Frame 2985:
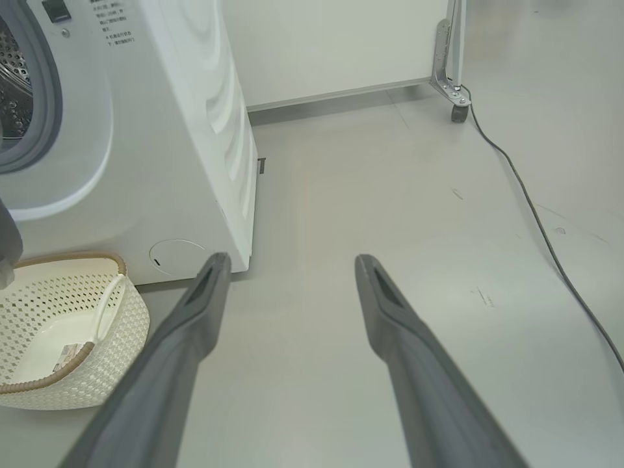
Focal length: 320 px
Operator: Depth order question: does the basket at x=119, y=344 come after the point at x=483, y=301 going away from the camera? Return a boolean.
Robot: False
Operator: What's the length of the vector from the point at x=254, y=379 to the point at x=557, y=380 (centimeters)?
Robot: Around 42.5 centimetres.
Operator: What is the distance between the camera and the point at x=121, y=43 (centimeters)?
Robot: Around 32.3 centimetres.
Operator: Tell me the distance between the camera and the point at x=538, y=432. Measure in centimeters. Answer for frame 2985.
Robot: Around 40.5 centimetres.
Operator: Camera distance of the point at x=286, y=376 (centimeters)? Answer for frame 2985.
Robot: Around 47.7 centimetres.
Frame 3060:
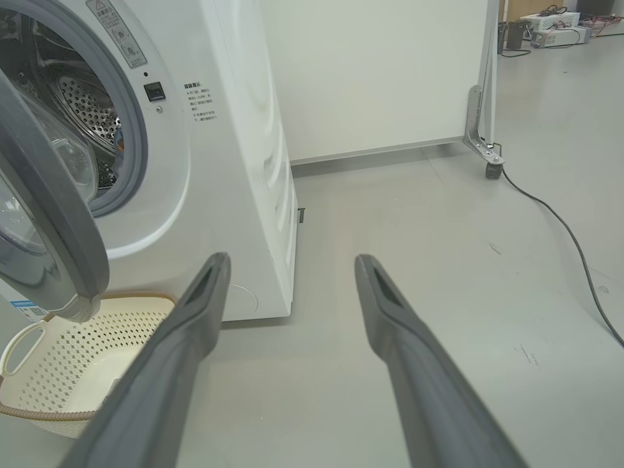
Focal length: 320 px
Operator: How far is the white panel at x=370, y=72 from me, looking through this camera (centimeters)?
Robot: Around 95.1 centimetres.
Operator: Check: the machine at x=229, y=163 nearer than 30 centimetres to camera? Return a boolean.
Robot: False
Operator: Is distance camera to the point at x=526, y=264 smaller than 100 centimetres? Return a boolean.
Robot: True
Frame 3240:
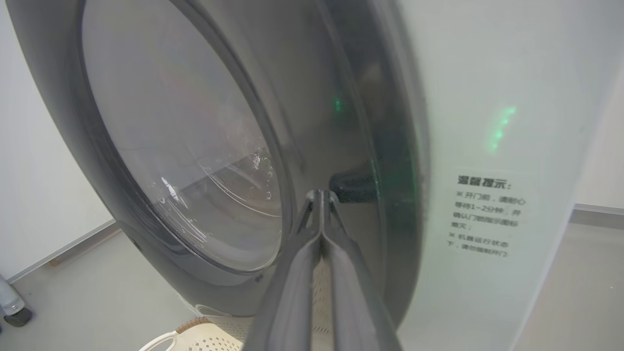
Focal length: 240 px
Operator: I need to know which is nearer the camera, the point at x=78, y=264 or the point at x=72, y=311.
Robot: The point at x=72, y=311.
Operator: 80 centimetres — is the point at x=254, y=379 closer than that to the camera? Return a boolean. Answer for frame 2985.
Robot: True
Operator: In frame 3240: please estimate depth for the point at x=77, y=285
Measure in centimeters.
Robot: Around 79.4 centimetres.
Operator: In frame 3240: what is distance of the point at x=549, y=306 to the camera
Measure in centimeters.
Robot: Around 44.8 centimetres.
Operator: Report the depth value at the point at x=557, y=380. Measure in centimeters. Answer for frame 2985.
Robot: Around 45.1 centimetres.
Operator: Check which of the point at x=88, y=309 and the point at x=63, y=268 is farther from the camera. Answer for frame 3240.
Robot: The point at x=63, y=268.
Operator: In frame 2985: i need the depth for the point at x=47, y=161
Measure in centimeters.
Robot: Around 41.3 centimetres.
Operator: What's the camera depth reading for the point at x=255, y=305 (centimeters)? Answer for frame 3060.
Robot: Around 60.0 centimetres.
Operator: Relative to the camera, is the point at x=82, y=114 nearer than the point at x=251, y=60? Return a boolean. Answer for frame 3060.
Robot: False
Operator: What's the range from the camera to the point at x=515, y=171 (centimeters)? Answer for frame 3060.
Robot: Around 103.6 centimetres.
